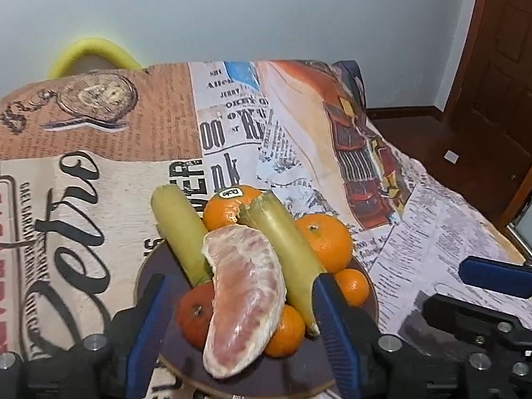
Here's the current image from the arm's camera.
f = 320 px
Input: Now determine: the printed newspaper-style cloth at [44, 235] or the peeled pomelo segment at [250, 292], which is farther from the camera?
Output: The printed newspaper-style cloth
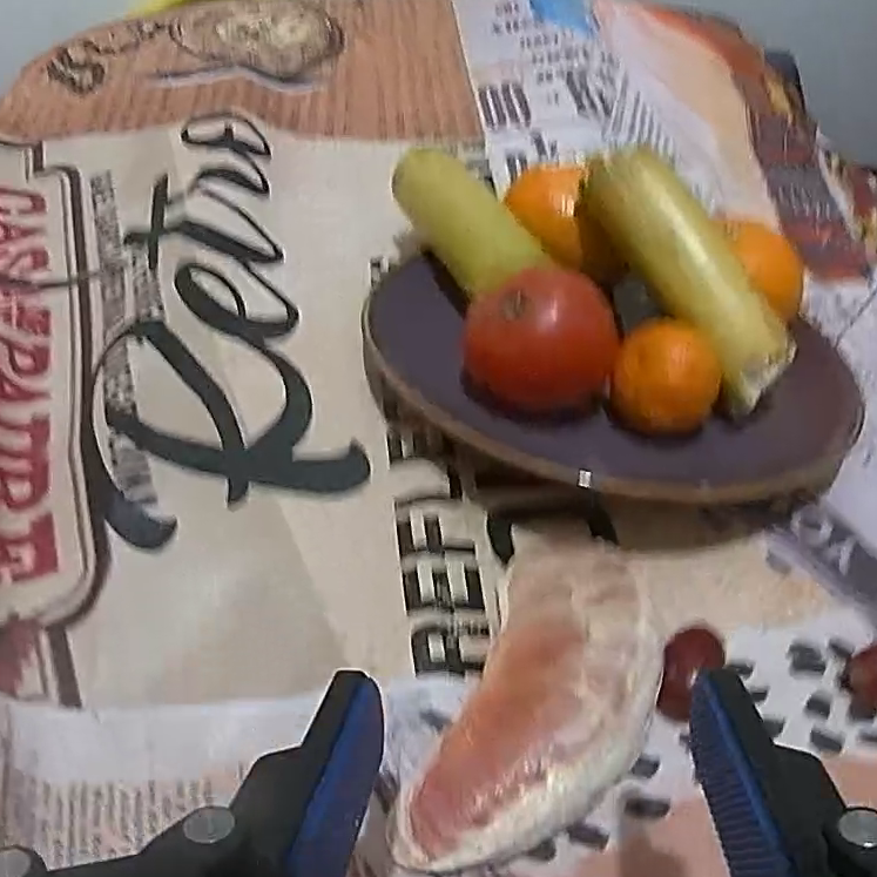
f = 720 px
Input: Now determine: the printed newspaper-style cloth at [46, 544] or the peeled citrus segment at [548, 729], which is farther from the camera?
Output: The printed newspaper-style cloth
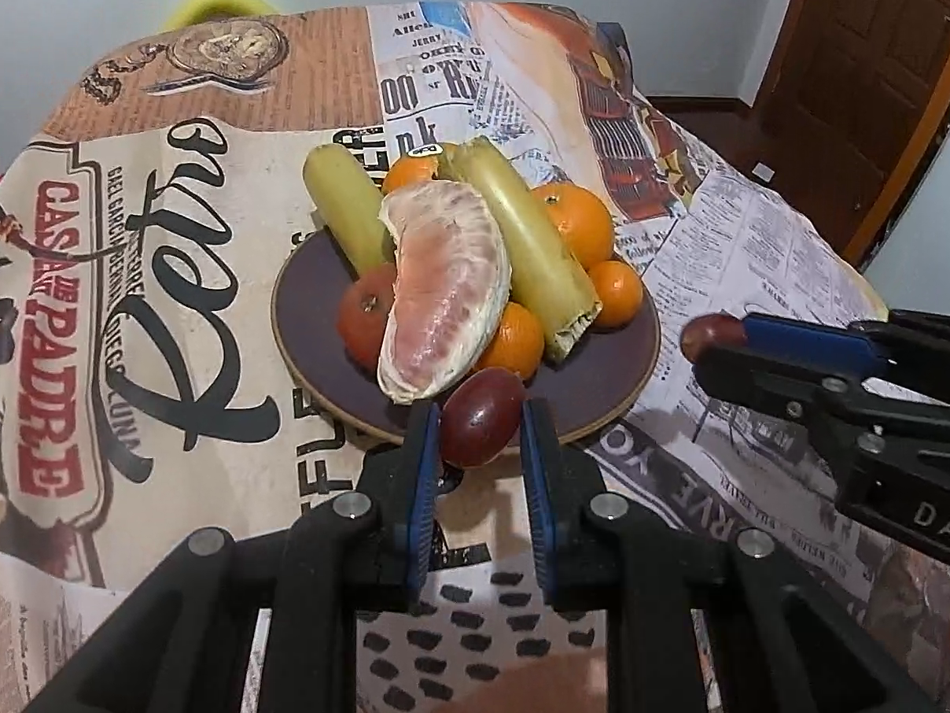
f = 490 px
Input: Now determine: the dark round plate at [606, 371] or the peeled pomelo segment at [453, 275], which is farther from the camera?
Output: The dark round plate
